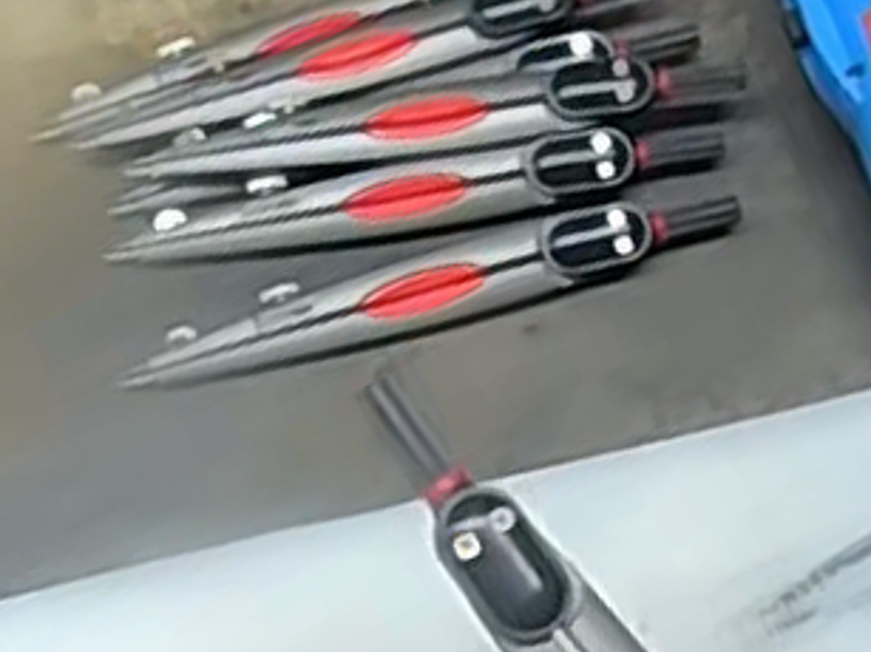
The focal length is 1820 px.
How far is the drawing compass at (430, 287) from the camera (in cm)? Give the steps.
Endpoints: (123, 384), (741, 211)
Actual span ~ 13.5 cm
Span in the image = sqrt((741 - 123)**2 + (384 - 211)**2) = 642 px
Depth = focal length * actual span / span in the image = 1820 * 13.5 / 642 = 38.3 cm
